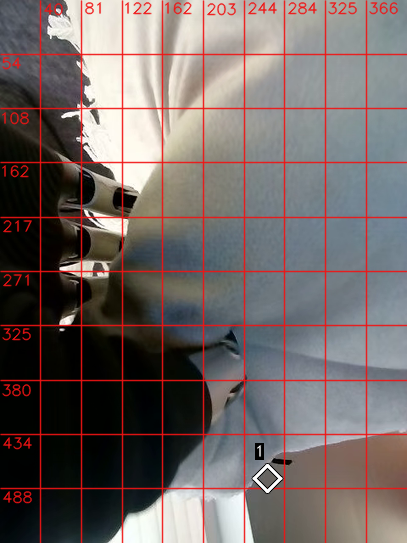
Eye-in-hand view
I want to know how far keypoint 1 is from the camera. 81.5 centimeters
